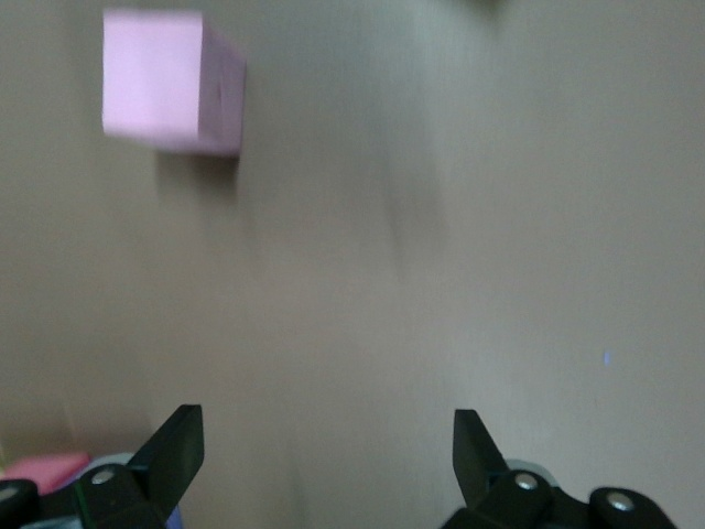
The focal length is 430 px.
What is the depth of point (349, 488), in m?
0.301
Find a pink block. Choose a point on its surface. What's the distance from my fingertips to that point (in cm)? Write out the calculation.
Where the fingertips would meet: pixel (329, 430), depth: about 16.4 cm
Pink block: pixel (172, 76), depth: about 23.5 cm
Ahead = object depth - fingertip depth = 23.5 - 16.4 = 7.1 cm
Right of the fingertips: about -9.2 cm
Down from the fingertips: about -16.9 cm
Distance = sqrt(ahead^2 + right^2 + down^2) = sqrt(7.1^2 + (-9.2)^2 + (-16.9)^2) = 20.5 cm
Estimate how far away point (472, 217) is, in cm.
27.7
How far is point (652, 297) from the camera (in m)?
0.266
